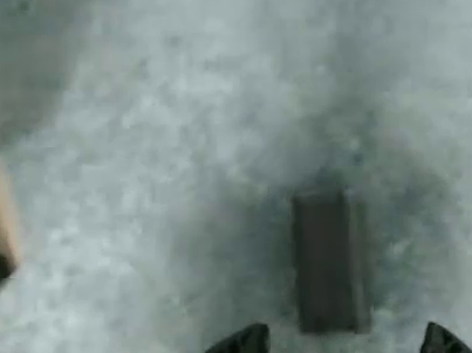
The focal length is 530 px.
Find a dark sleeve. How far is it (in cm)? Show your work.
Position in the image: (329, 261)
Opposite edges: (326, 189), (334, 331)
Apparent size = √((334 − 326)² + (331 − 189)²) = 142 px
Real size ≈ 3.5 cm
Distance = focal length × real size ÷ apparent size = 530 × 3.5 ÷ 142 = 13.1 cm
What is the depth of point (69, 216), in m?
0.133
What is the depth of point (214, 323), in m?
0.134
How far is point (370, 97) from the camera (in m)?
0.144
